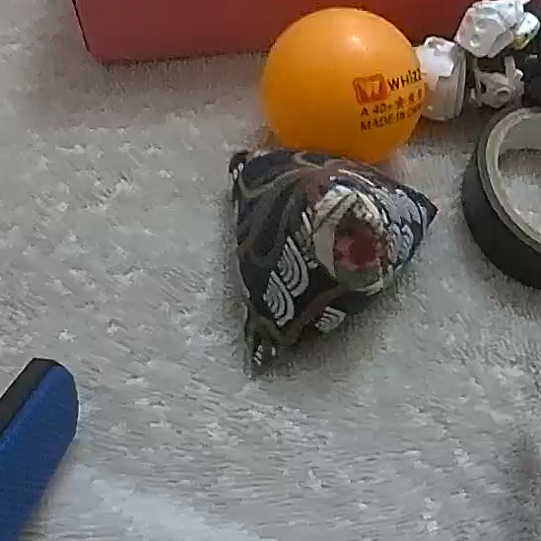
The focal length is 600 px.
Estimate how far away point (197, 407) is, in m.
0.123
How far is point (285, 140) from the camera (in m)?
0.139
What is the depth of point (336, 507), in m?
0.113
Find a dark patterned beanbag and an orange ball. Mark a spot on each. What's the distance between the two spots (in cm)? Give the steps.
Dark patterned beanbag: at (325, 230), depth ≈ 10.8 cm
Orange ball: at (341, 74), depth ≈ 12.9 cm
Difference in the image plane ≈ 3.2 cm
Depth difference = 12.9 - 10.8 = 2.1 cm
Total distance = √(difference in the image plane² + depth difference²) = √(3.2² + 2.1²) = 3.8 cm
